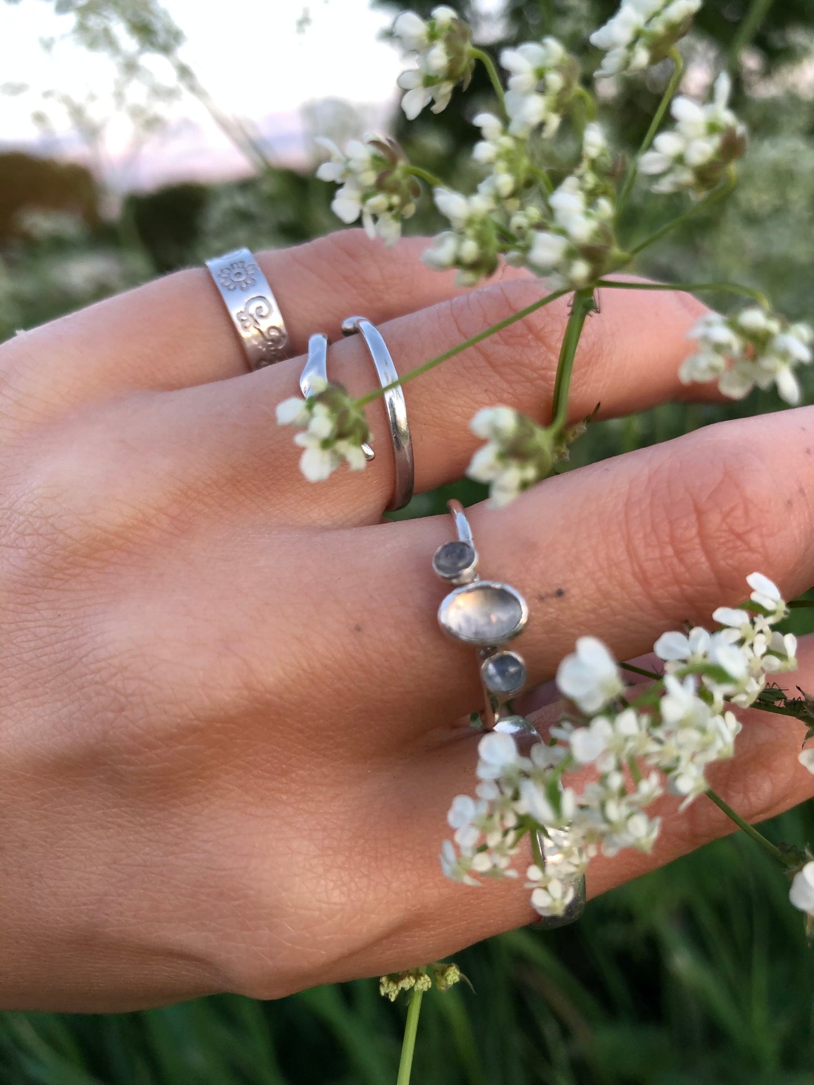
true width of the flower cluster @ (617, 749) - 33 mm
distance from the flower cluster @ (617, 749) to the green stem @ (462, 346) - 33 mm
